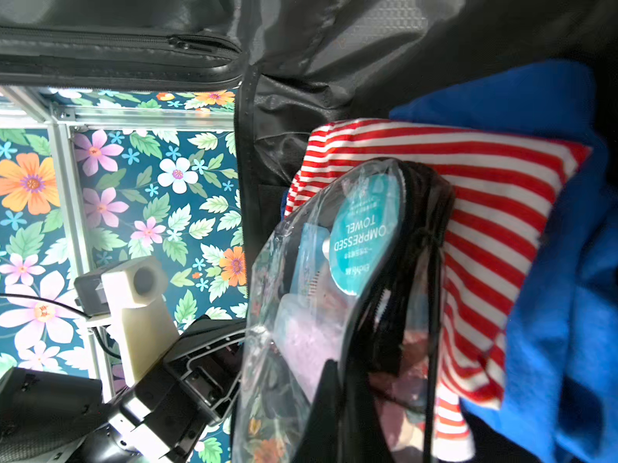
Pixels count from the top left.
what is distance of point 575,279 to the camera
0.08 m
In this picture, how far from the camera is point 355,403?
0.07 m
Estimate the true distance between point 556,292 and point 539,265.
0.01 m
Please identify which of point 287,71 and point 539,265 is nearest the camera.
point 539,265
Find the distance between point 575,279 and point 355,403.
0.09 m
